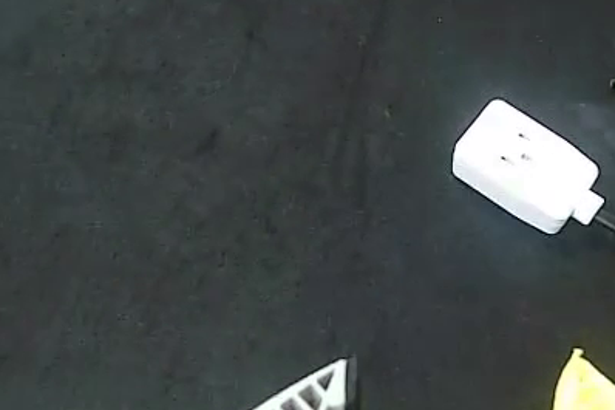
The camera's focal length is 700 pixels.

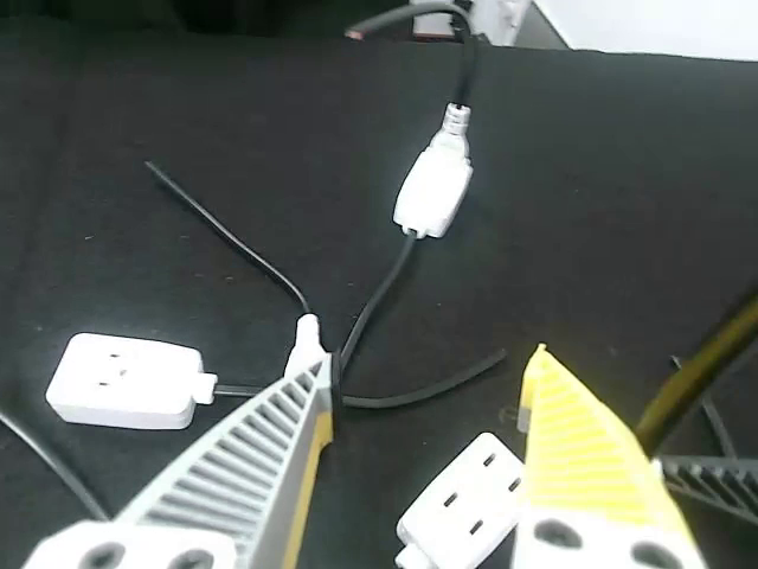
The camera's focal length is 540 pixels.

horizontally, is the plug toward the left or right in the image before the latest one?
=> right
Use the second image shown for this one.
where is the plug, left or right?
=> left
